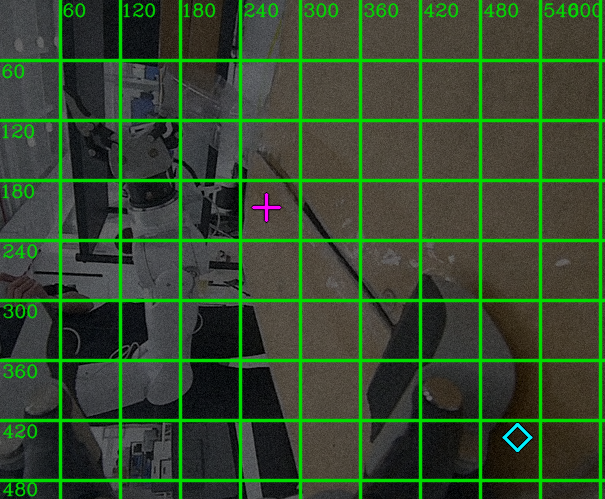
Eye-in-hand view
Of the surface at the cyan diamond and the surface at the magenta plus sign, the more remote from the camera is the surface at the magenta plus sign.
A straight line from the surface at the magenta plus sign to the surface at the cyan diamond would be 231 millimeters long.
